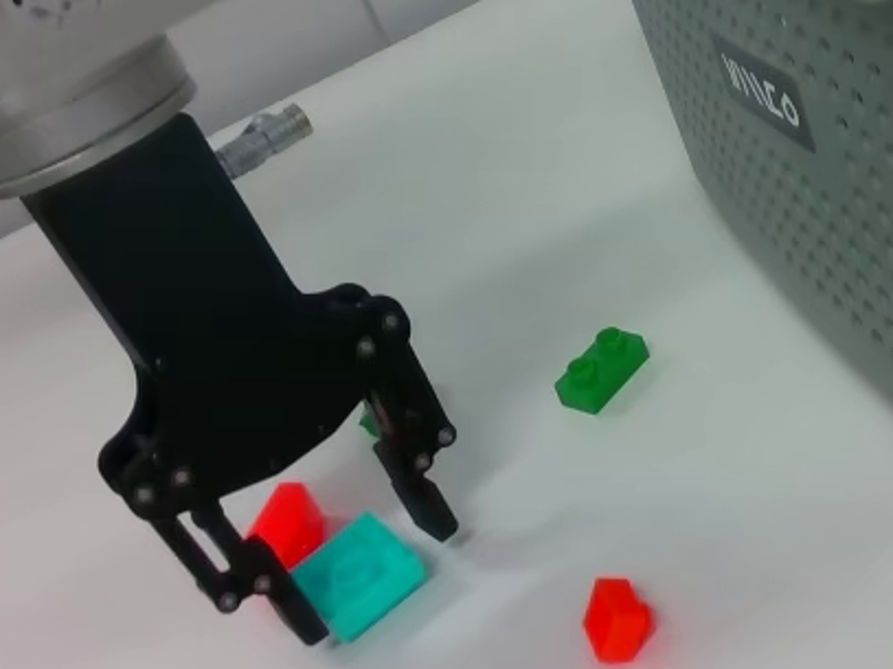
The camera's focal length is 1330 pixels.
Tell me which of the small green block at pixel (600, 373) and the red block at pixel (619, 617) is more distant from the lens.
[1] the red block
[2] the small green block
2

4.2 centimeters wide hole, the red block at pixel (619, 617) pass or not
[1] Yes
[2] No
1

